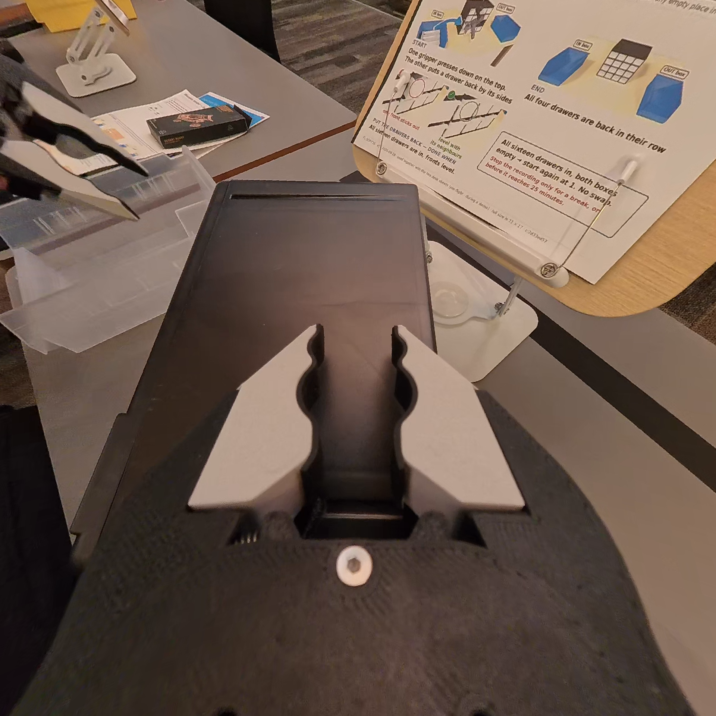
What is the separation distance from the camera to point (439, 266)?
0.471 m

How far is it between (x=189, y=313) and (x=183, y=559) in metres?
0.154

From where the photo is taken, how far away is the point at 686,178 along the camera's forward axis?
0.208 meters

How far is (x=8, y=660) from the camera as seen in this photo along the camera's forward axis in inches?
10.62

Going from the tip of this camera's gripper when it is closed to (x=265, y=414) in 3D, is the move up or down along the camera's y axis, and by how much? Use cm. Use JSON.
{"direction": "down", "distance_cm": 3.1}

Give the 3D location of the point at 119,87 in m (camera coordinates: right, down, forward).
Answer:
(-0.625, -0.711, 0.788)

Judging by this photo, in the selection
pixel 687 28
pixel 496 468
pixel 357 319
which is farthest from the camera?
pixel 687 28

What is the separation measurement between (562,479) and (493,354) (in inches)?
14.18

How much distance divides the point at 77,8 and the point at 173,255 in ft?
4.282

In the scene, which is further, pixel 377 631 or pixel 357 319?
pixel 357 319

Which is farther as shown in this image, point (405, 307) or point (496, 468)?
point (405, 307)

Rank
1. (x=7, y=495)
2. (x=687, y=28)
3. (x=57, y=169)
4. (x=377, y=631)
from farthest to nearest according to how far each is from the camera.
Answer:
(x=7, y=495) > (x=57, y=169) > (x=687, y=28) > (x=377, y=631)

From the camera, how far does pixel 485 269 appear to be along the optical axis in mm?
474

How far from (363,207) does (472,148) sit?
140 millimetres

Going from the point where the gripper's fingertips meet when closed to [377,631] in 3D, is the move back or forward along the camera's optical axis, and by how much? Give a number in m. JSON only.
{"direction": "back", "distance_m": 0.110}

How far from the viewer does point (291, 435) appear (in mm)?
78

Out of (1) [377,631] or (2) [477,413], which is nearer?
(1) [377,631]

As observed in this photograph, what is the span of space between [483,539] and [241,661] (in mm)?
43

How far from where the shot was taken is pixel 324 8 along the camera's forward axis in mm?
2988

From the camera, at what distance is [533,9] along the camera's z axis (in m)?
0.242

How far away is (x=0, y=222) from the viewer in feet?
1.344

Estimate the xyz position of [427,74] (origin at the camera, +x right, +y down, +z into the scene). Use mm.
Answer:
(67, -274, 291)

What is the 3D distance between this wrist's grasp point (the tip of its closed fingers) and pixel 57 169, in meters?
0.346

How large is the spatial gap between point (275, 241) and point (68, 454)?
371 millimetres

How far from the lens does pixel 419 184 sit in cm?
29.2

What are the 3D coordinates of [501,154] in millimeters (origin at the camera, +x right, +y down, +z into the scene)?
(126, -179, 264)

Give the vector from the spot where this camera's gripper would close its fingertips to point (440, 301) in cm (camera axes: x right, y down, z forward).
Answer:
(11.9, -6.6, 28.2)
